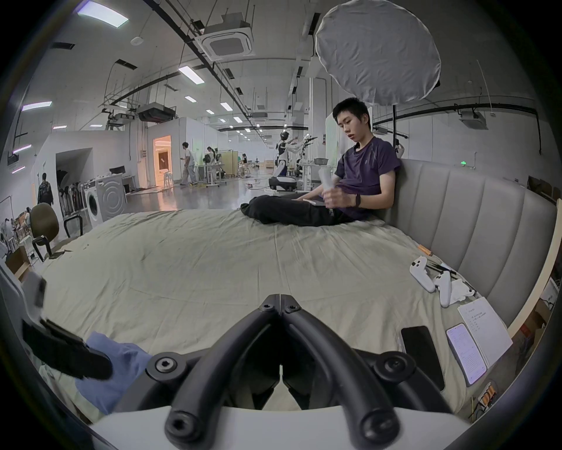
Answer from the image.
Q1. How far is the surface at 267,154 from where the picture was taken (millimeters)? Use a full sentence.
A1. The range from the camera to the surface at 267,154 is 6179 mm.

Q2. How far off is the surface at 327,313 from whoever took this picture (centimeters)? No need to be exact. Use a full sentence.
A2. The camera is separated from the surface at 327,313 by 32 cm.

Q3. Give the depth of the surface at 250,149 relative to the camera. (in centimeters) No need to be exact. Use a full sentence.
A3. The surface at 250,149 sits 607 cm from the camera.

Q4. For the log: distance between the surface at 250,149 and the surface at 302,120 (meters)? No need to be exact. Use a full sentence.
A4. Between the surface at 250,149 and the surface at 302,120, the distance is 2.40 m.

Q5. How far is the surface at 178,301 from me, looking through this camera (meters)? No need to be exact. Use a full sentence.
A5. Looking through the camera, the surface at 178,301 is about 0.32 m away.

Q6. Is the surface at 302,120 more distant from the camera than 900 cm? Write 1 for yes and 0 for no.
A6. 0

